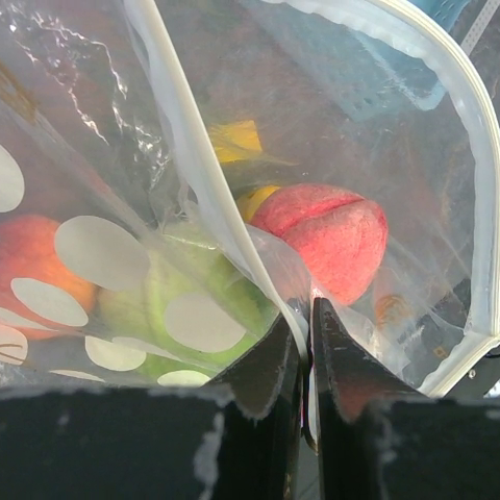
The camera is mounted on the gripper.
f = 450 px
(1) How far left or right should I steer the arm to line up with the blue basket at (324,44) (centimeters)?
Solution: right: 1.2 cm
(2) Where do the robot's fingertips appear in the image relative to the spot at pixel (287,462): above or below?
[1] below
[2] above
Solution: [2]
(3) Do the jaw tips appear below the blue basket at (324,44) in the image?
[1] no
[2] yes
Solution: [2]
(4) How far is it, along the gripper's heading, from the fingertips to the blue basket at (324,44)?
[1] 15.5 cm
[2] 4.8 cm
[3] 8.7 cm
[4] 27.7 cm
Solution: [4]
